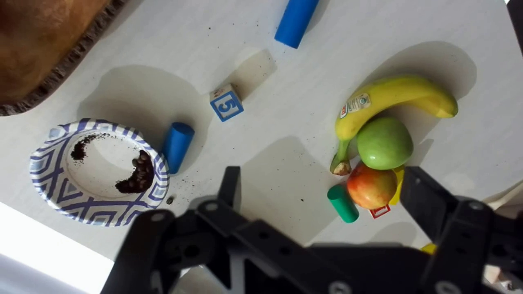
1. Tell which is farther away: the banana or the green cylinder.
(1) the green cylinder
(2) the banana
(1) the green cylinder
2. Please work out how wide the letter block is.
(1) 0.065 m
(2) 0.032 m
(2) 0.032 m
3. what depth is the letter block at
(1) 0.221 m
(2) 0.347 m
(2) 0.347 m
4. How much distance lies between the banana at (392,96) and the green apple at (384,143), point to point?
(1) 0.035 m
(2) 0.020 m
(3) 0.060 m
(3) 0.060 m
